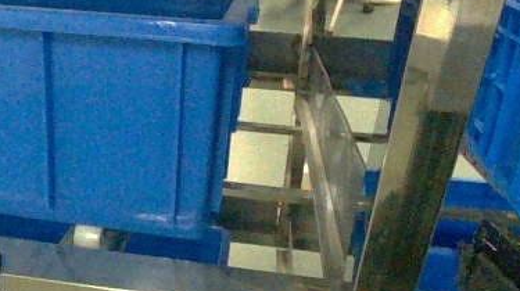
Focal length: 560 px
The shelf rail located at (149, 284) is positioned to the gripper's left.
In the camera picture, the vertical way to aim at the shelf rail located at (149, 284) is down.
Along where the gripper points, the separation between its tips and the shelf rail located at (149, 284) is 21.0 cm.
